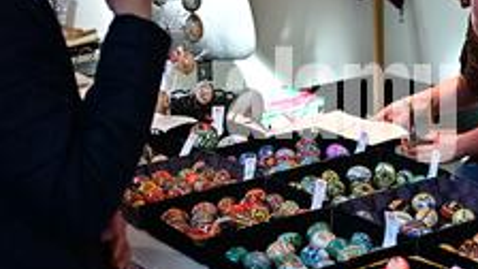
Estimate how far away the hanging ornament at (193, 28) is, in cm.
260.2
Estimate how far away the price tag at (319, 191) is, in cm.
185.5
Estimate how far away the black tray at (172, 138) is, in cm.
230.5
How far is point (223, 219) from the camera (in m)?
1.822
